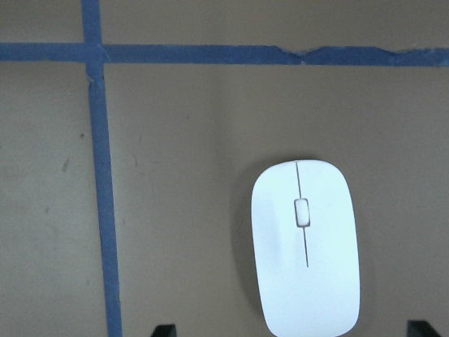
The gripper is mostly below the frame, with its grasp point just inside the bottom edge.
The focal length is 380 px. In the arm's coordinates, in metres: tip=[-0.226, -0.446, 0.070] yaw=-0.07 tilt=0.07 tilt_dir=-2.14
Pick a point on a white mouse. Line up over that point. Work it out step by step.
White mouse: pixel (304, 260)
Where the gripper would land: (285, 280)
Error right in the picture ≈ 0.011 m
Error up in the picture ≈ 0.012 m
Picture right, in the arm's axes = (cos(yaw), sin(yaw)) = (cos(-0.07), sin(-0.07)) = (0.998, -0.070)
Picture up, in the arm's axes = (-sin(yaw), cos(yaw)) = (0.070, 0.998)
Move = error right × picture right + error up × picture up = 0.011 × (0.998, -0.070) + 0.012 × (0.070, 0.998) = (0.012, 0.011) m
Goal = tip + move = (-0.226, -0.446) + (0.012, 0.011) = (-0.214, -0.435) m
Length of the move = √(0.012² + 0.011²) = 0.016 m
Lined up to begin with (within 0.02 m)? 0.016 < 0.02, so yes
